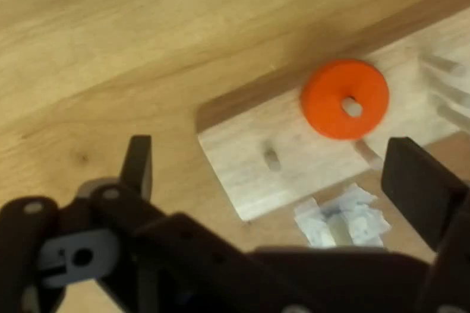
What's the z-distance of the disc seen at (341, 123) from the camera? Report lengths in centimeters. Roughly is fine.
19
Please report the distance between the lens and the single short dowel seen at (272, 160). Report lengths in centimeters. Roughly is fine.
21
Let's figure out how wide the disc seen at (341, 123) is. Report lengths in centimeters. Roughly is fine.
4
